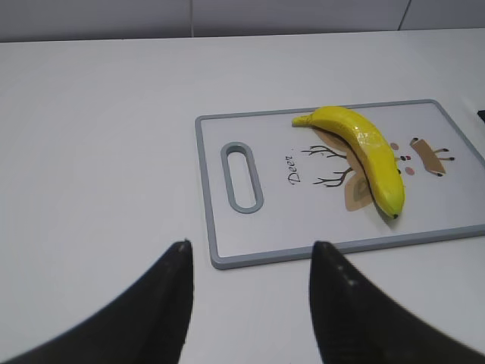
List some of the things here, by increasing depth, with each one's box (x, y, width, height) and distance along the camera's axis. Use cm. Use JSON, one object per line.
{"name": "white cutting board", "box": [196, 100, 289, 169], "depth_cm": 43.1}
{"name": "yellow banana", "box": [293, 106, 112, 112], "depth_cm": 43.3}

